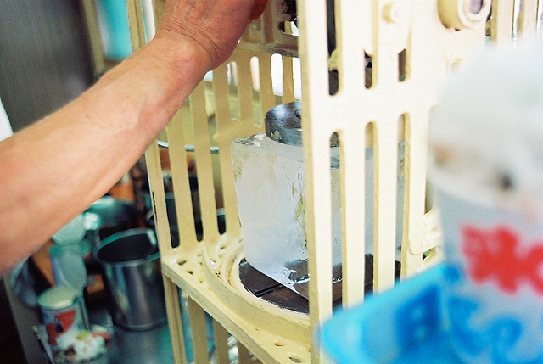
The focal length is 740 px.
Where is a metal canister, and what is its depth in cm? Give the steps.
Pixel: (63, 313)
Edge pixels: (61, 286), (62, 345)
Size in pixels = √((62 - 61)² + (345 - 286)²) = 59 px
Actual size ≈ 12.0 cm
Depth = focal length × actual size / size in pixels = 740 × 12.0 / 59 = 150.5 cm
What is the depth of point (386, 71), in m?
0.700
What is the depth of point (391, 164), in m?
0.726
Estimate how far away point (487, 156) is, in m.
0.489
